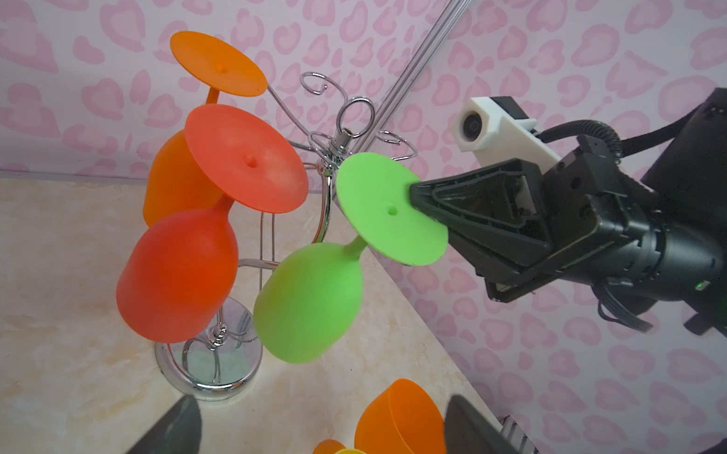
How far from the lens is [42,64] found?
0.360 meters

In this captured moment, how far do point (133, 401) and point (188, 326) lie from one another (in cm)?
18.7

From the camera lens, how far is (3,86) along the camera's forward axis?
1.127ft

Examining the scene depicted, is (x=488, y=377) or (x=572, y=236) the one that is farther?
(x=488, y=377)

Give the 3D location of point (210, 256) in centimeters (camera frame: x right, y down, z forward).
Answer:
(-10.7, 1.9, 20.2)

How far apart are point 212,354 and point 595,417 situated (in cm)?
76.3

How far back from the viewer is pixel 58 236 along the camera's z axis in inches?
14.61

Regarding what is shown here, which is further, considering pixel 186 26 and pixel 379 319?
pixel 379 319

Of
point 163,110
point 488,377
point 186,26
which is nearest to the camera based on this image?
point 186,26

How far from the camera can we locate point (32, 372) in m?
0.270

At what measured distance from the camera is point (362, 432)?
35.3 centimetres

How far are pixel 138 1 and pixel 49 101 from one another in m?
0.185

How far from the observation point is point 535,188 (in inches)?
8.29

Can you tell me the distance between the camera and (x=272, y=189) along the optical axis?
0.168 metres

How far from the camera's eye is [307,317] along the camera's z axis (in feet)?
0.725

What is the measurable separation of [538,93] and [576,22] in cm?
13.0

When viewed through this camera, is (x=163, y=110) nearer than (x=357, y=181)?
No

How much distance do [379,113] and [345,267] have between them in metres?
0.763

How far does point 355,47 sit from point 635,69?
1.732 ft

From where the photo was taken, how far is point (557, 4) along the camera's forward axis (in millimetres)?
718

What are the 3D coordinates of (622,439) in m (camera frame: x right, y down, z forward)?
(0.497, 0.390, 0.678)

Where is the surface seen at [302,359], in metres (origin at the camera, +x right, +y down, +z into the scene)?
(-0.052, 0.103, 0.251)

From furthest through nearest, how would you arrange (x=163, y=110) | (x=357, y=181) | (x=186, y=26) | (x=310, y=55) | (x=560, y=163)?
(x=310, y=55)
(x=163, y=110)
(x=186, y=26)
(x=560, y=163)
(x=357, y=181)
